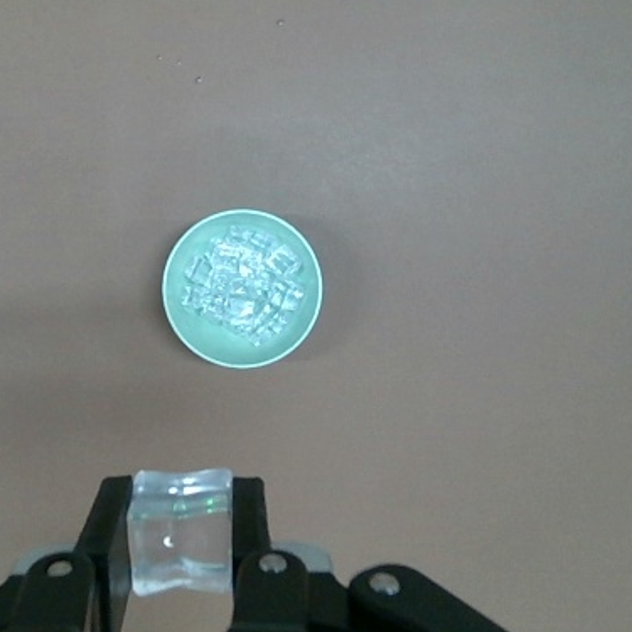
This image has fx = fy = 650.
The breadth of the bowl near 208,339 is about 0.14 m.
